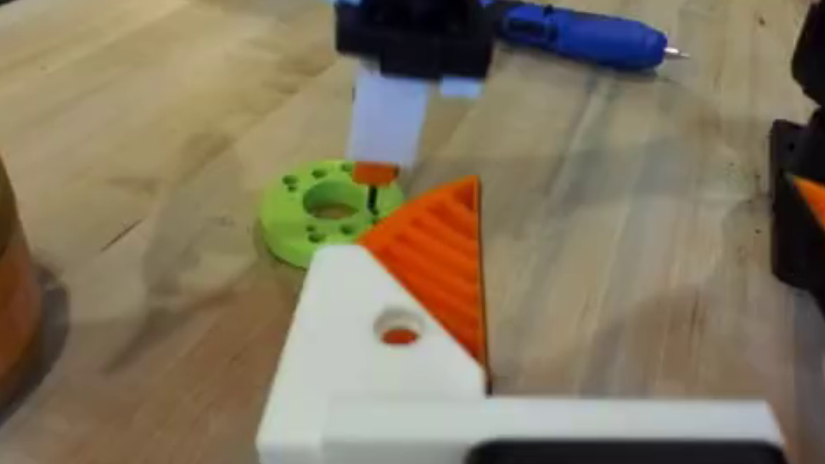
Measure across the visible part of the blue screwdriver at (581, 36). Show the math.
Real size ≈ 4.2 cm
Opposite edges: (578, 57), (586, 12)
Size in pixels = sqrt((586 - 578)^2 + (57 - 12)^2) = 46 px
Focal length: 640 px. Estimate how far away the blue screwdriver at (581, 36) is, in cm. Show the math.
Distance from the camera = focal length * real size / size in pixels = 640 * 4.2 / 46 = 58.4 cm
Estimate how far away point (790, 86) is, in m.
0.631
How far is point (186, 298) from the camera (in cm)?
34.9
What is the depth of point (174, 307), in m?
0.344
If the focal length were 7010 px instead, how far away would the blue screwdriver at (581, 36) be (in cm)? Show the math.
Distance from the camera = focal length * real size / size in pixels = 7010 * 4.2 / 46 = 640.0 cm
